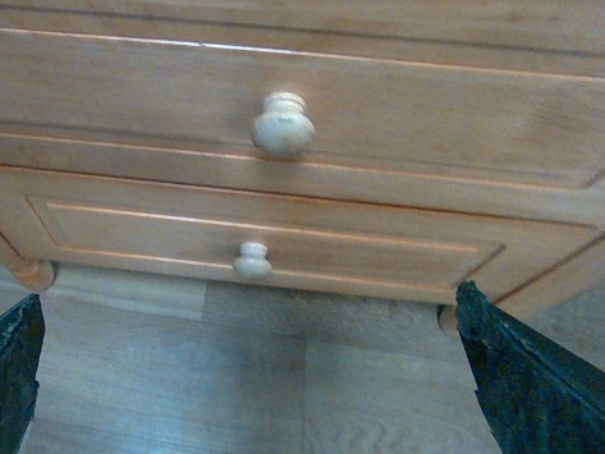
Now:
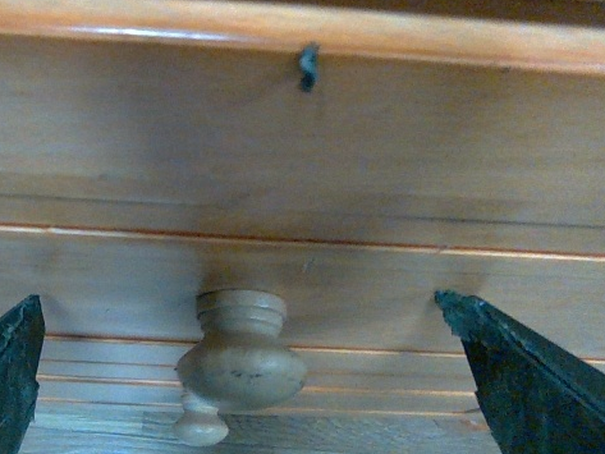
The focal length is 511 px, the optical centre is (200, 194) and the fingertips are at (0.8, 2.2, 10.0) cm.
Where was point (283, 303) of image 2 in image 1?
[304, 102]
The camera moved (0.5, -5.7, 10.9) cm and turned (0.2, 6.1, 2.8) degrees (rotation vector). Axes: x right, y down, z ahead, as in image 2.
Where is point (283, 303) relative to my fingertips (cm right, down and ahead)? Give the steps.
Match in image 1: (304, 102)
Lens distortion: small
Without the rotation = (304, 102) rotated by (-0.2, -6.1, -2.8) degrees = (244, 102)
Shift in y = 102 - 303 = -201 px
Pixels from centre = 102 - 194 = -92 px
Depth = (focal length * move down - pixels from centre * move ahead) / shift = (511 * (-5.7) - (-92) * 10.9) / (-201) = (-2912.7 - (-1002.8)) / (-201) = -1909.9 / (-201) = 9.5 cm
Right of the camera = (x - centre x) * depth / focal length = (283 - 200) * 9.5 / 511 = 1.5 cm
Down from the camera = (y - centre y) * depth / focal length = (303 - 194) * 9.5 / 511 = 2.0 cm
Offset = (right, down, depth) - fingertips = (1.5, 2.0, 9.5) - (0.8, 2.2, 10.0) = (0.7, -0.2, -0.5) cm
If I closed now, would that point be between the fingertips? yes
